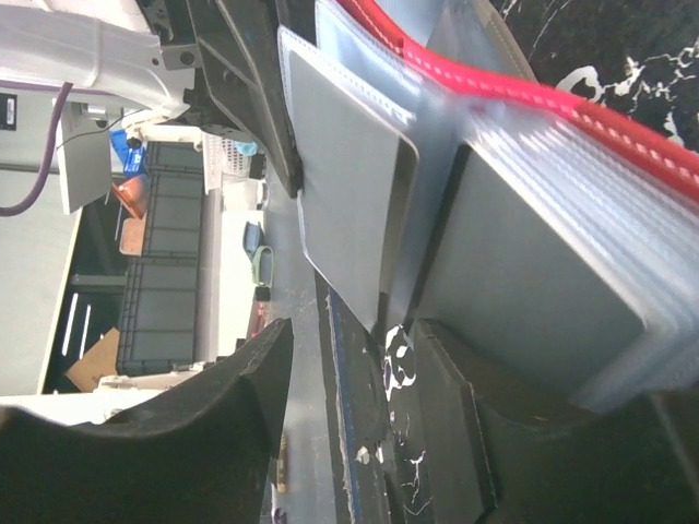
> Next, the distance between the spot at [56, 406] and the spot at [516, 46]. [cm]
256.5
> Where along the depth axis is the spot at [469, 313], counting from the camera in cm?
12.3
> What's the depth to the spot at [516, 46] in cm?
17.8
